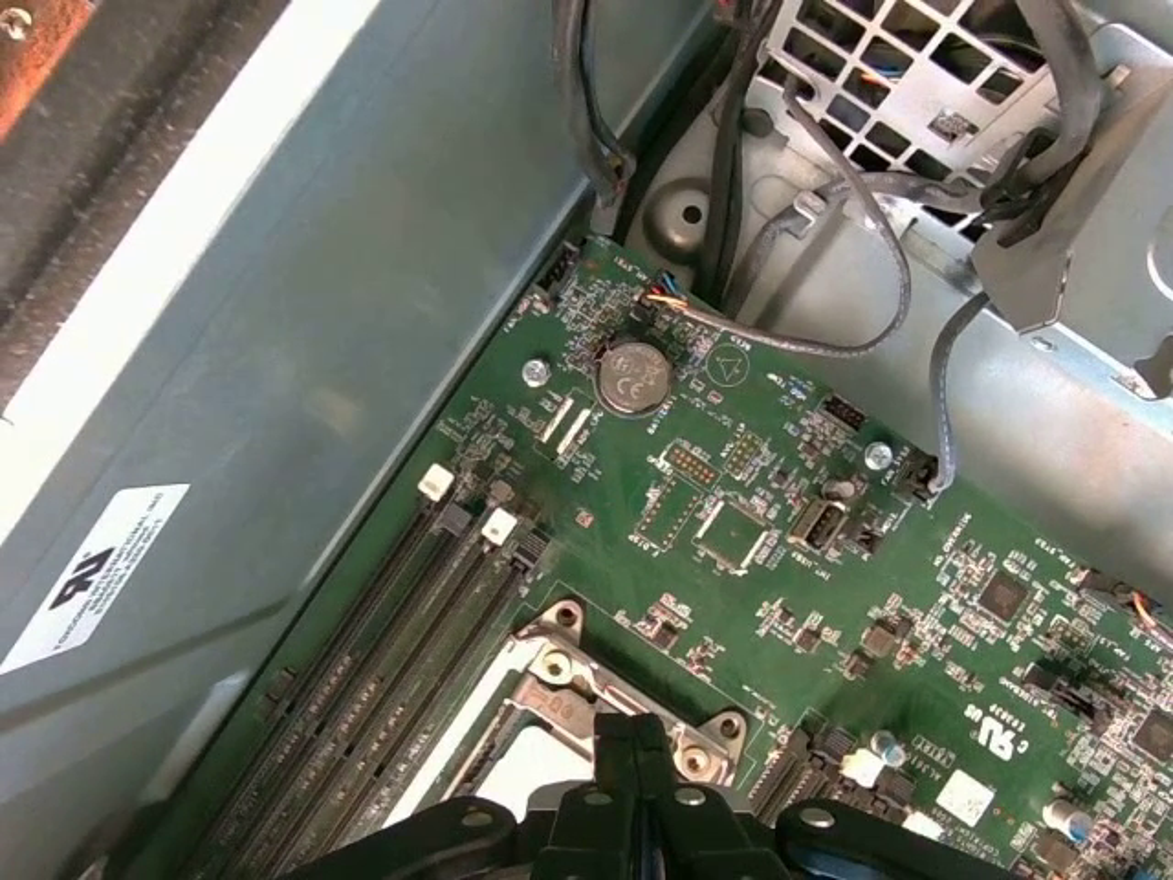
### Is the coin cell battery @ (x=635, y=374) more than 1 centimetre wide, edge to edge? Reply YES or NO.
YES

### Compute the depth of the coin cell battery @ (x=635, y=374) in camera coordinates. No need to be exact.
Around 20 centimetres

